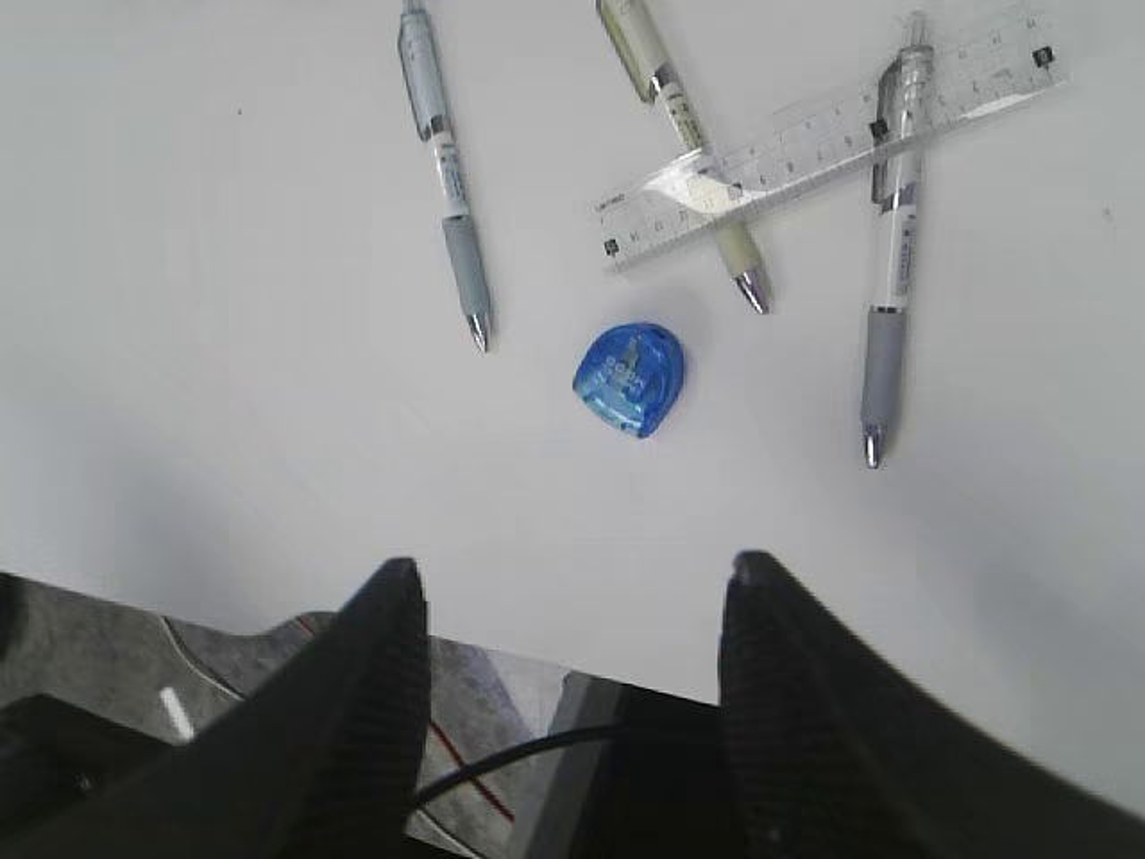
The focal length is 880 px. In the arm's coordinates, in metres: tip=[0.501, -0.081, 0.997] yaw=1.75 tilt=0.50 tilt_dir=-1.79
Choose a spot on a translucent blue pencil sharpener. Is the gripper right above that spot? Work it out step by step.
Translucent blue pencil sharpener: pixel (630, 374)
Spot straight below the gripper: (829, 337)
Error right in the image ≈ -0.068 m
Error up in the image ≈ -0.017 m
Image right, in the arm's axes = (cos(yaw), sin(yaw)) = (cos(1.75), sin(1.75)) = (-0.178, 0.984)
Image up, in the arm's axes = (-sin(yaw), cos(yaw)) = (-0.984, -0.178)
Move = error right · image right + error up · image up = -0.068 · (-0.178, 0.984) + (-0.017) · (-0.984, -0.178) = (0.029, -0.064) m
Goal = tip + move = (0.501, -0.081) + (0.029, -0.064) = (0.530, -0.145) m
Distance to move = √(0.029² + (-0.064)²) = 0.070 m
Lined up (within 0.02 m)? 0.070 ≥ 0.02, so no
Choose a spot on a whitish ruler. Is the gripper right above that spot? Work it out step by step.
Whitish ruler: pixel (999, 63)
Spot straight below the gripper: (829, 337)
Error right in the image ≈ 0.044 m
Error up in the image ≈ 0.088 m
Image right, in the arm's axes = (cos(yaw), sin(yaw)) = (cos(1.75), sin(1.75)) = (-0.178, 0.984)
Image up, in the arm's axes = (-sin(yaw), cos(yaw)) = (-0.984, -0.178)
Move = error right · image right + error up · image up = 0.044 · (-0.178, 0.984) + 0.088 · (-0.984, -0.178) = (-0.094, 0.028) m
Goal = tip + move = (0.501, -0.081) + (-0.094, 0.028) = (0.407, -0.053) m
Distance to move = √((-0.094)² + 0.028²) = 0.098 m
Lined up (within 0.02 m)? 0.098 ≥ 0.02, so no
